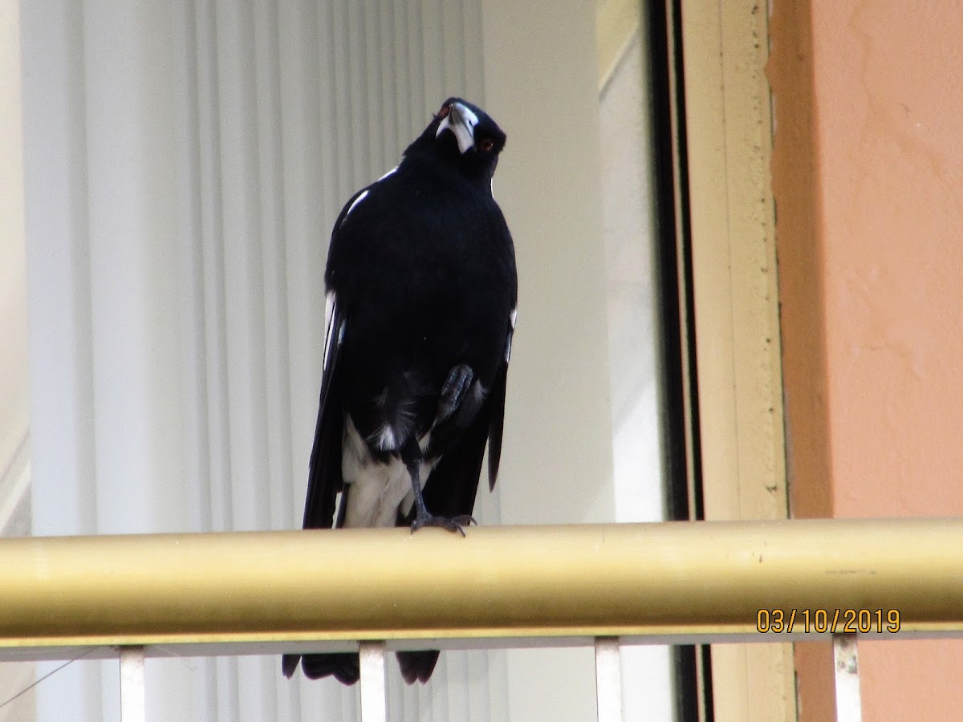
**how wide would u say the black and white bird is
(Unit: mm) No need to be exact.**
about 107 mm

**How long is the black and white bird physically, in mm? No need to be exact.**
about 360 mm

